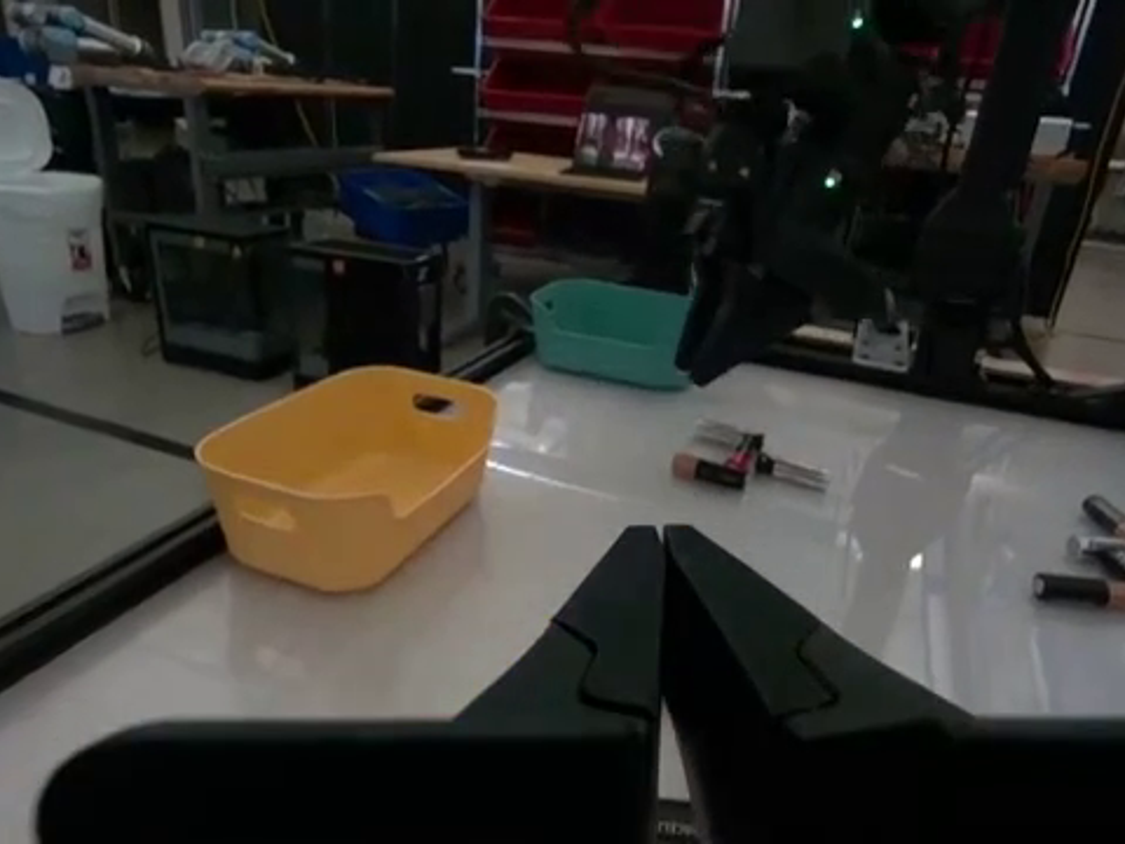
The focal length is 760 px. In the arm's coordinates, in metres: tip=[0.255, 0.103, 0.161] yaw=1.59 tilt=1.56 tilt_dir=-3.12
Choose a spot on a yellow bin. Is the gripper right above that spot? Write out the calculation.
Yellow bin: at (343, 470)
Spot straight below the gripper: below the picture
Offset right in the picture ≈ -0.145 m
Offset up in the picture ≈ 0.318 m
Picture right, in the arm's axes = (cos(yaw), sin(yaw)) = (cos(1.59), sin(1.59)) = (-0.019, 1.000)
Picture up, in the arm's axes = (-sin(yaw), cos(yaw)) = (-1.000, -0.019)
Move = offset right × picture right + offset up × picture up = -0.145 × (-0.019, 1.000) + 0.318 × (-1.000, -0.019) = (-0.315, -0.151) m
New position = tip + move = (0.255, 0.103) + (-0.315, -0.151) = (-0.060, -0.048) m
Distance to move = √((-0.315)² + (-0.151)²) = 0.349 m
Lined up (within 0.02 m)? 0.349 ≥ 0.02, so no
